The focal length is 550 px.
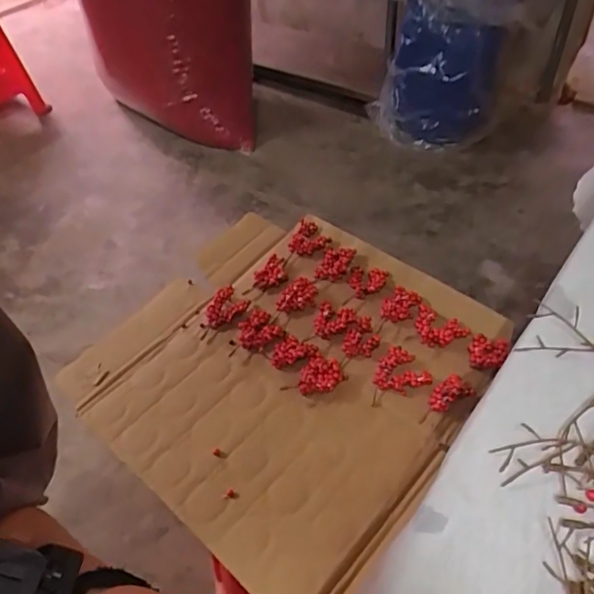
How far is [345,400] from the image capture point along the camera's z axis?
28.07 inches

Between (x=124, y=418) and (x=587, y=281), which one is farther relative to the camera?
(x=124, y=418)

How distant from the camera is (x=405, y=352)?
2.409 feet

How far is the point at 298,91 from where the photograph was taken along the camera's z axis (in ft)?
7.195

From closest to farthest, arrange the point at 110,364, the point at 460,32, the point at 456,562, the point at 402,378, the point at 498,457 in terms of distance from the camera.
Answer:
the point at 456,562
the point at 498,457
the point at 402,378
the point at 110,364
the point at 460,32

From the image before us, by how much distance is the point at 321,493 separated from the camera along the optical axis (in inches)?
25.17

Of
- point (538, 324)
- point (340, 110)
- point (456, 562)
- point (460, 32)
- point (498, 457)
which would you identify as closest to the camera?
point (456, 562)

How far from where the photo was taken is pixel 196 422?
702 mm

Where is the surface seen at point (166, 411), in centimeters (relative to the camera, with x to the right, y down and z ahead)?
(-17.3, 15.2, 72.4)

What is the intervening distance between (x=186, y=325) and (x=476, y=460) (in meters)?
0.543

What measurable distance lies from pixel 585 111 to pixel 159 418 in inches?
77.98

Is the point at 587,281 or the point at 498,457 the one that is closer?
the point at 498,457

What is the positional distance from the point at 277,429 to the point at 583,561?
1.371 ft

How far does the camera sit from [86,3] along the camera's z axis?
6.579ft

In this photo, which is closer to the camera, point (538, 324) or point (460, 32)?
point (538, 324)

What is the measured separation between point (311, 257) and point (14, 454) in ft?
1.990

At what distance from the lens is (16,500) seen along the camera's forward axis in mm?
331

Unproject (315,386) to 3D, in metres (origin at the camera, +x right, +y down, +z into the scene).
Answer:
(0.024, 0.116, 0.710)

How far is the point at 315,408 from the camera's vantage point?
0.699 m

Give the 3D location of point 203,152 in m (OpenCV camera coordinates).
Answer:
(-0.347, -0.535, 2.032)

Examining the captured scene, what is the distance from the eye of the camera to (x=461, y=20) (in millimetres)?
1684

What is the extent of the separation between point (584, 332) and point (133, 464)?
0.524 meters

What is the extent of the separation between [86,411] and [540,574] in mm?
595
